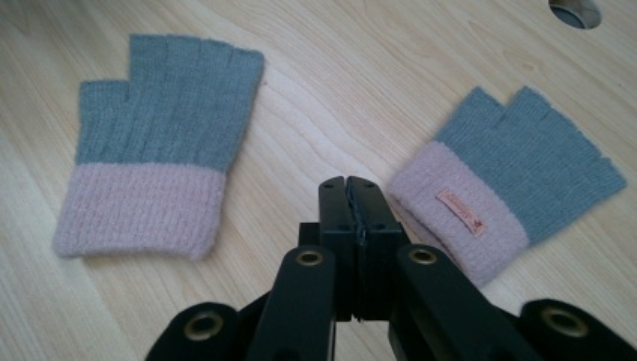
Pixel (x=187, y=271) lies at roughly 179 millimetres from the camera.
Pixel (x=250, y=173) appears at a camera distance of 205 millimetres.
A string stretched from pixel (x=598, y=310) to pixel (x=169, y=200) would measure 260 millimetres.
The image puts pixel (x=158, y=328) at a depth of 167 millimetres.
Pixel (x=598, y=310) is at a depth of 193 millimetres.
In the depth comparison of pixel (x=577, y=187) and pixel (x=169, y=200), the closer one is pixel (x=169, y=200).
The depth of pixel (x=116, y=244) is 168 millimetres.
